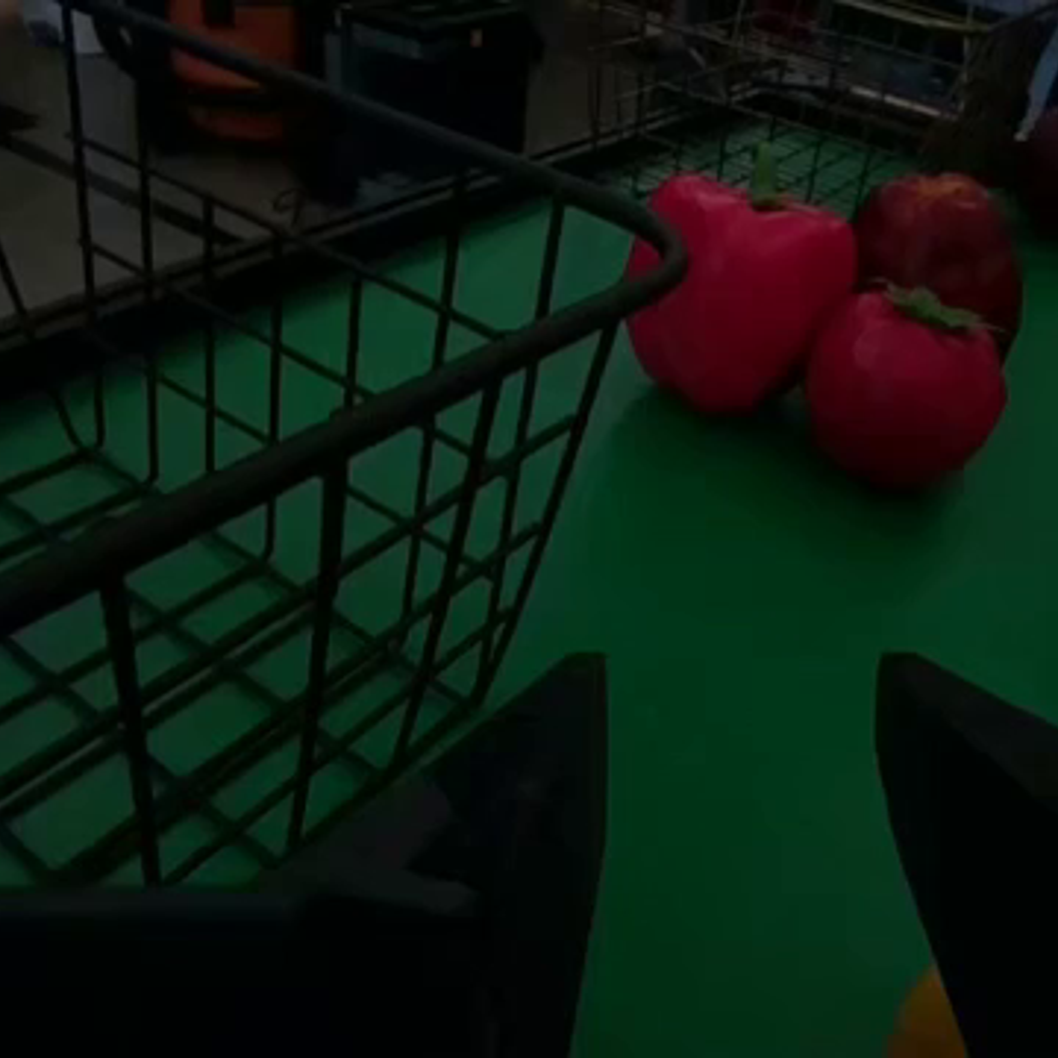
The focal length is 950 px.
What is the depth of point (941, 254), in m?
0.340
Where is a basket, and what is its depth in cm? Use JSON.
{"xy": [133, 533], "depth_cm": 8.4}
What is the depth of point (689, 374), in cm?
33.6
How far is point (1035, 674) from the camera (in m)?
0.271
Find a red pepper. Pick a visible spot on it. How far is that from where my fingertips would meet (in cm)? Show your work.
Where the fingertips would meet: at (753, 703), depth ~ 11.0 cm
Red pepper: at (727, 336), depth ~ 32.2 cm
Forward = object depth - fingertip depth = 32.2 - 11.0 = 21.2 cm
Right of the fingertips ~ 1.1 cm
Down from the fingertips ~ -8.7 cm
Distance = sqrt(forward**2 + right**2 + down**2) = sqrt(21.2**2 + 1.1**2 + (-8.7)**2) = 22.9 cm
